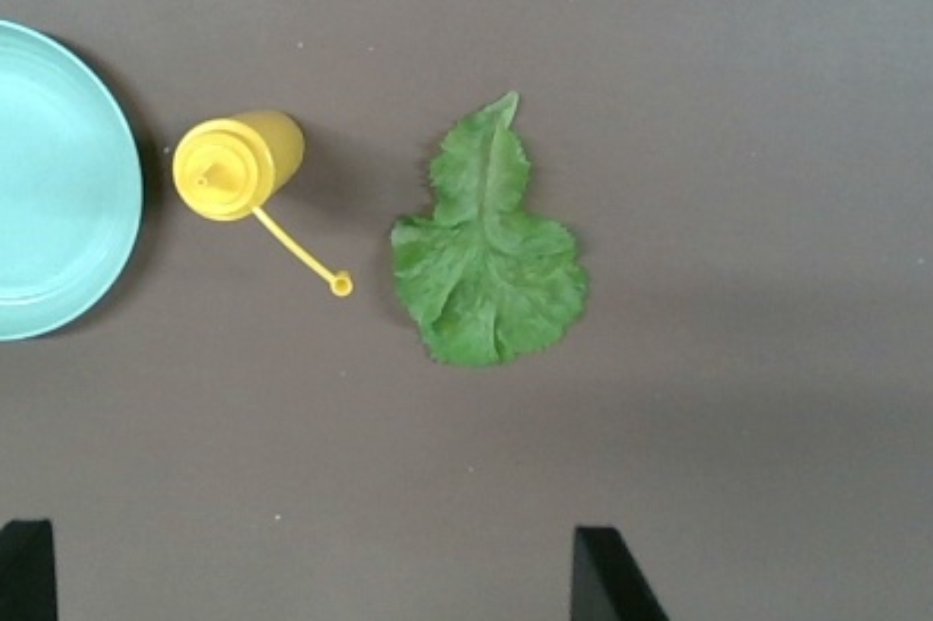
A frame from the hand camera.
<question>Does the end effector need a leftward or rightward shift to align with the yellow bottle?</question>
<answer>Left, no doubt.</answer>
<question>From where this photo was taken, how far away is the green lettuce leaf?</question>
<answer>0.549 metres.</answer>
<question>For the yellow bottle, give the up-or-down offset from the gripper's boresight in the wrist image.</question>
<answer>Looks like 0.060 metres up.</answer>
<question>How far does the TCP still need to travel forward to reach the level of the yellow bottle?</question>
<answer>Approximately 0.243 metres.</answer>
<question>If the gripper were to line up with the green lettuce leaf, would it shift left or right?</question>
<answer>My answer: right.</answer>
